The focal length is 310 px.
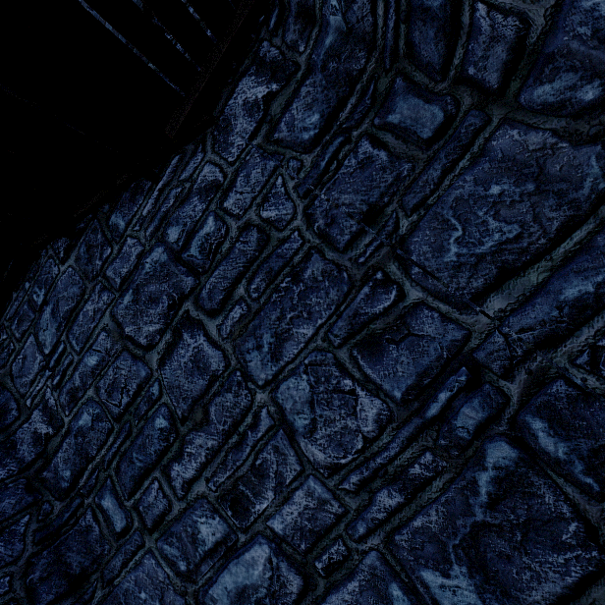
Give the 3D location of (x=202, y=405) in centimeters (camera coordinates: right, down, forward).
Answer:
(-93, 96, 294)

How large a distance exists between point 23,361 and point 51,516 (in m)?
1.99

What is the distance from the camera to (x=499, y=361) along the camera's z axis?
2.00 metres

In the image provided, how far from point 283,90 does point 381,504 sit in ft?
11.5

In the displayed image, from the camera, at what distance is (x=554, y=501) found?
182cm

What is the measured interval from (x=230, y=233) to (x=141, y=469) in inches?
100

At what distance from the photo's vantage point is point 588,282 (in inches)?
72.8

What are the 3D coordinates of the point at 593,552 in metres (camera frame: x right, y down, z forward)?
(1.62, 1.39, 1.73)

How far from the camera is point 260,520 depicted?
8.50 feet

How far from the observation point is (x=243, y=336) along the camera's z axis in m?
2.83

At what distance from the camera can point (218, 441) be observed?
2835 mm

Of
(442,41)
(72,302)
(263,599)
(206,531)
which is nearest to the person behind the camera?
(442,41)

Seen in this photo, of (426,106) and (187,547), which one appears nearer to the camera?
(426,106)

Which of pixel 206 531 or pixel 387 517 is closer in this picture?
pixel 387 517

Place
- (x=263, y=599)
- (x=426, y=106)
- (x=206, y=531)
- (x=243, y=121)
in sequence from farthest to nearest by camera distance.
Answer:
(x=243, y=121) → (x=206, y=531) → (x=263, y=599) → (x=426, y=106)

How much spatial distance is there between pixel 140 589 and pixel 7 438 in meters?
2.61

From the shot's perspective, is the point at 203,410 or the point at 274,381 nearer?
the point at 274,381

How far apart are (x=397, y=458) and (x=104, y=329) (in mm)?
3359

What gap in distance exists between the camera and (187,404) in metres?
3.02

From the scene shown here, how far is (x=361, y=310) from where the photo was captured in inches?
94.5

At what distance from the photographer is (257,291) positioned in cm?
281

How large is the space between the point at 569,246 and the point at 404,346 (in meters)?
1.16

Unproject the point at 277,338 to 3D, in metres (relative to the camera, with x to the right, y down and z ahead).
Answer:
(-0.21, 0.31, 2.68)
